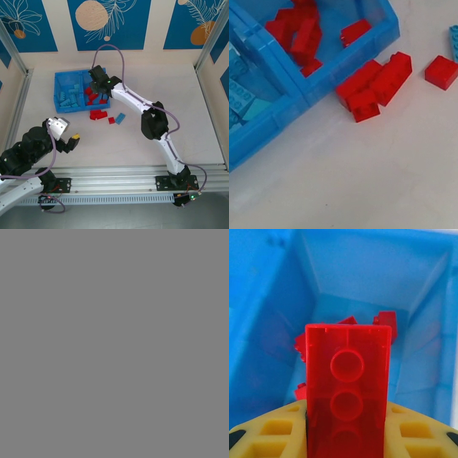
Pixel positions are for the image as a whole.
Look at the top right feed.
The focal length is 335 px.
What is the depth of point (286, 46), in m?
0.47
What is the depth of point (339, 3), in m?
0.50
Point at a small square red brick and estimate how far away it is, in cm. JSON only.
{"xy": [441, 71], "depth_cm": 40.3}
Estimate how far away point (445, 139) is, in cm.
37.4
